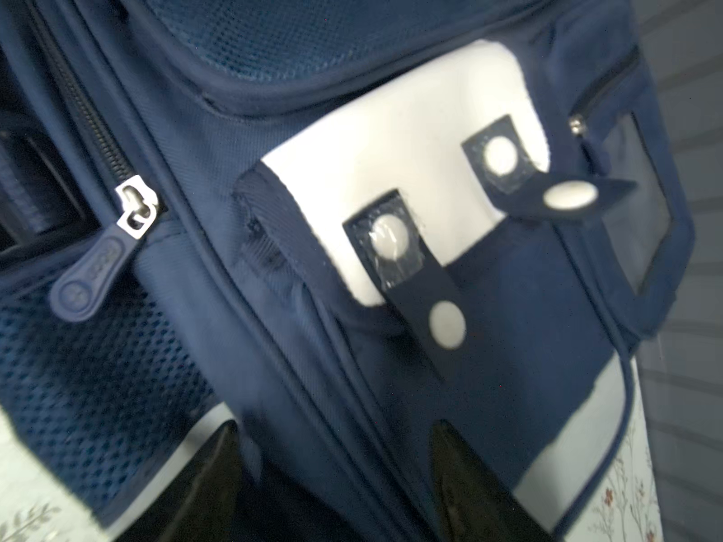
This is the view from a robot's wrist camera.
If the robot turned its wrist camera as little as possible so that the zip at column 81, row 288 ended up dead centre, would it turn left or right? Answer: Left.
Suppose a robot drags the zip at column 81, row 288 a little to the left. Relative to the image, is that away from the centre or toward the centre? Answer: Away from the centre.
